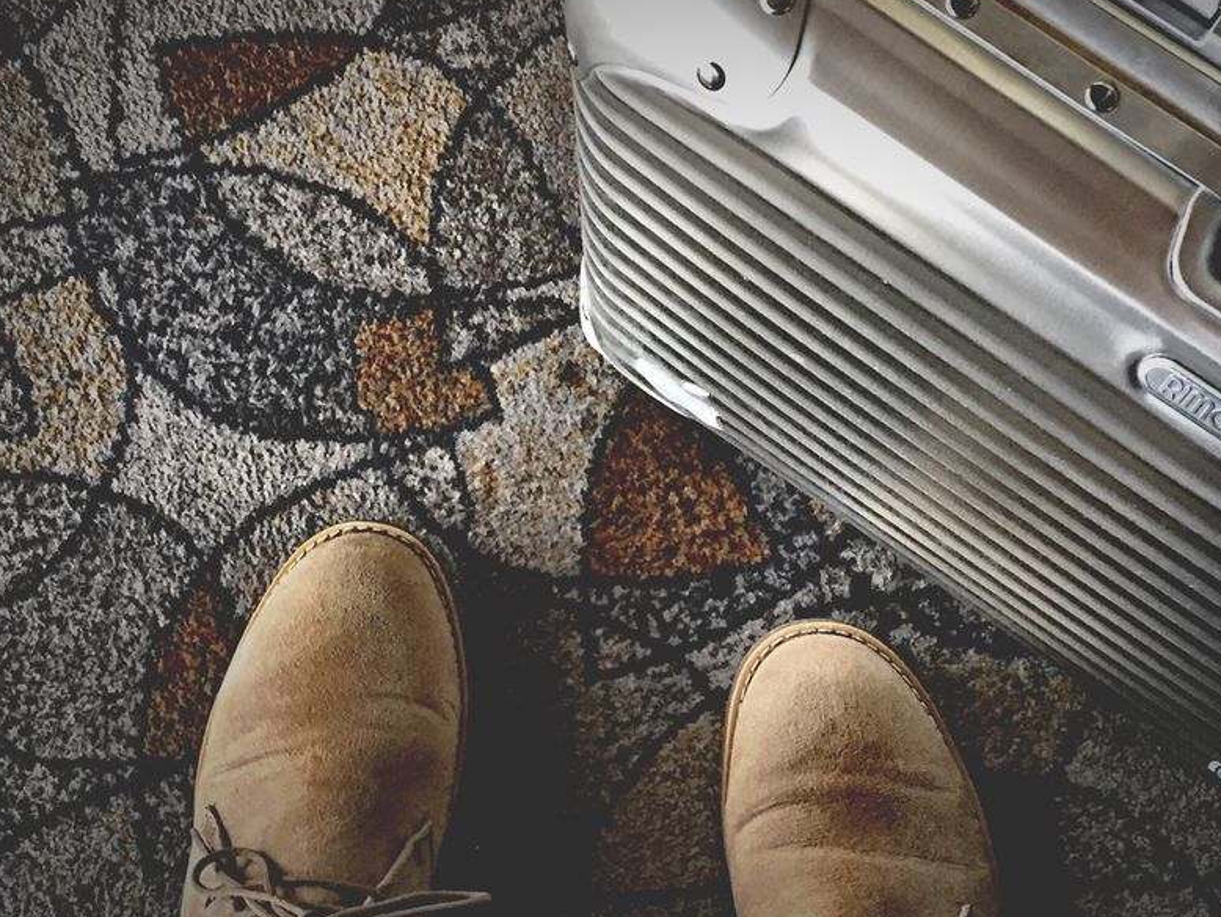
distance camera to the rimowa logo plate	41.2 centimetres
